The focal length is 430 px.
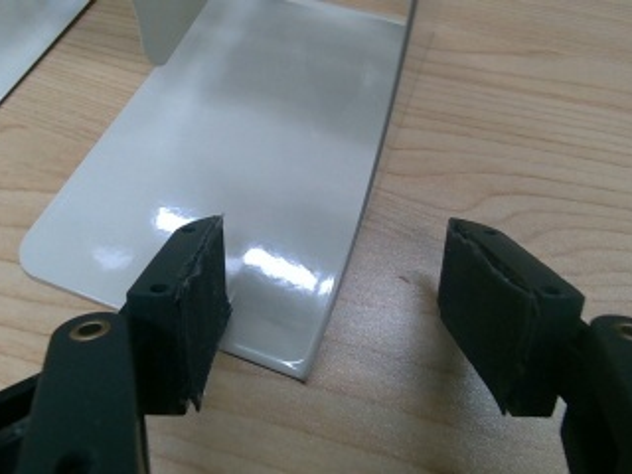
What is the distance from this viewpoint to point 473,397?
0.324 feet

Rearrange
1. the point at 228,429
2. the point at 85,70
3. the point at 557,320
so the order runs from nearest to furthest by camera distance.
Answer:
the point at 557,320 < the point at 228,429 < the point at 85,70

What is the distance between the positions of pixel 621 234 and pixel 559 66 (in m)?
0.069

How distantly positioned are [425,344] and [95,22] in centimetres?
16.8

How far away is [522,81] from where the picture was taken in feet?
0.494

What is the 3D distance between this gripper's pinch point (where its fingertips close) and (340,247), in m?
0.005

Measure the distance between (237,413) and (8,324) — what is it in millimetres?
63

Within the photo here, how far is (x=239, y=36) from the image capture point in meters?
0.158

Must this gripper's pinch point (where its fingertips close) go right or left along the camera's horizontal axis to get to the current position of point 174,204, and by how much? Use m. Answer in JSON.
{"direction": "left", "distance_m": 0.045}

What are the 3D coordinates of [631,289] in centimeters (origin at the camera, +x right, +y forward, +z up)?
(8.1, 11.3, -1.4)

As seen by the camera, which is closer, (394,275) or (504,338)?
(504,338)

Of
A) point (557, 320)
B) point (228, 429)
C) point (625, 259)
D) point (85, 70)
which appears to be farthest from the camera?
point (85, 70)

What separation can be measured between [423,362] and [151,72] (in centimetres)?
13.1

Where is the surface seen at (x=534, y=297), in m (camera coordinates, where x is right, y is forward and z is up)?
(0.033, 0.067, -0.009)

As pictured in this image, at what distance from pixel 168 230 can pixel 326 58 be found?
3.33 inches

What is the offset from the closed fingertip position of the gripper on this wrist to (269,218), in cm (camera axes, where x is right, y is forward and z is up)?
(-1.7, 0.7, 1.2)

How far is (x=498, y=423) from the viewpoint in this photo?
0.316 ft

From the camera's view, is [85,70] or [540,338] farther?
[85,70]

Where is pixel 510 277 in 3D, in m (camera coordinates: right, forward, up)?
(0.033, 0.073, -0.007)

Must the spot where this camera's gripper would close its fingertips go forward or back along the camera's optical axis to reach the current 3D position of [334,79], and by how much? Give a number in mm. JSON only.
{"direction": "forward", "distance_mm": 36}

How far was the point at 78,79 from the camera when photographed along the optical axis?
148mm

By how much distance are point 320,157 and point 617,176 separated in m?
0.089

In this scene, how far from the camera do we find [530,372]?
6.9 centimetres

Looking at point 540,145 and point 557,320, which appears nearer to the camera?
point 557,320

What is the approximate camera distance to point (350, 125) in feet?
0.454

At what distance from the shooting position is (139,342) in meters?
0.063

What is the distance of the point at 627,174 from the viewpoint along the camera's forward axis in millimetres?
132
